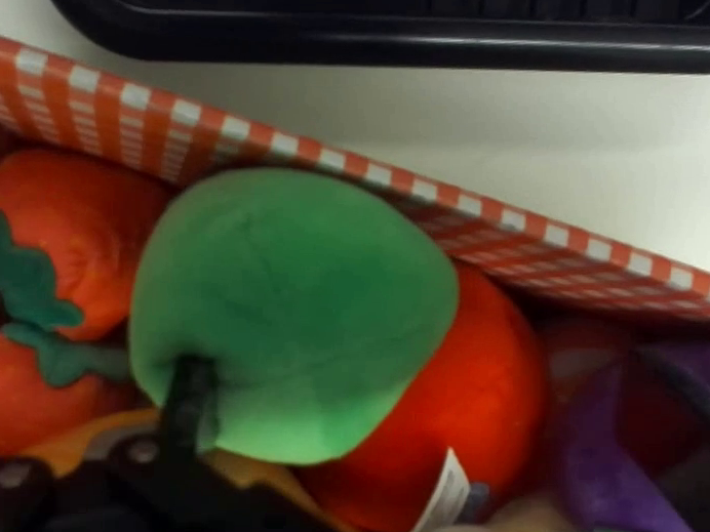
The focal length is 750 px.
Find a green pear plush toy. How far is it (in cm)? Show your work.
Position in the image: (296, 286)
Edge pixels: (157, 224), (397, 401)
Apparent size = √((397 − 157)² + (401 − 224)²) = 298 px
Actual size ≈ 6.4 cm
Distance from the camera = focal length × actual size ÷ apparent size = 750 × 6.4 ÷ 298 = 16.1 cm
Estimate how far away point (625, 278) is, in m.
0.177
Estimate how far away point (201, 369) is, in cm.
14.5
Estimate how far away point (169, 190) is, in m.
0.213
